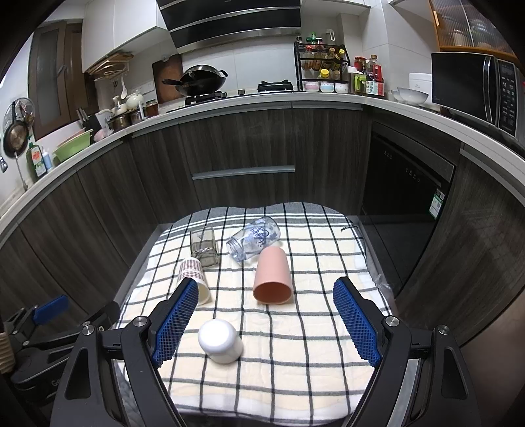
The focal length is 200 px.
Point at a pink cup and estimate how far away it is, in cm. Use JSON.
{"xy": [272, 276], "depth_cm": 35.1}
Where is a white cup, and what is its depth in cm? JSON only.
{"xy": [219, 340], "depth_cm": 26.4}
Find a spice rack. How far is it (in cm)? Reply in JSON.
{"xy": [299, 59], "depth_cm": 96.2}
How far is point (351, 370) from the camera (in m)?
0.25
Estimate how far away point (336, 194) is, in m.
1.13
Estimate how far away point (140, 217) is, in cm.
114.1
